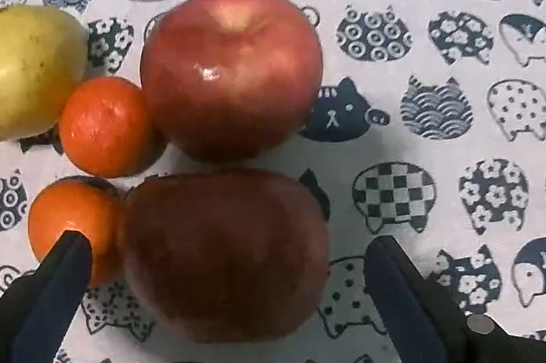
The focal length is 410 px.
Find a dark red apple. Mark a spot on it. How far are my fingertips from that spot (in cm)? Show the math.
Where the fingertips would meet: pixel (227, 245), depth ≈ 12.9 cm
Dark red apple: pixel (225, 254), depth ≈ 11.2 cm
Ahead = object depth − fingertip depth = 11.2 − 12.9 = -1.7 cm
Right of the fingertips ≈ -0.1 cm
Down from the fingertips ≈ -0.2 cm
Total distance = √(ahead² + right² + down²) = √((-1.7)² + (-0.1)² + (-0.2)²) = 1.7 cm
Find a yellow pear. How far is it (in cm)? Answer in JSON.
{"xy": [4, 81], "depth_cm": 14.2}
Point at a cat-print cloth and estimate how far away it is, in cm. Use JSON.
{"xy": [505, 116], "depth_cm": 17.5}
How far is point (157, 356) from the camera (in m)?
0.15
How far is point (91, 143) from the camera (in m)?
0.16
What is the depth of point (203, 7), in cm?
15.2
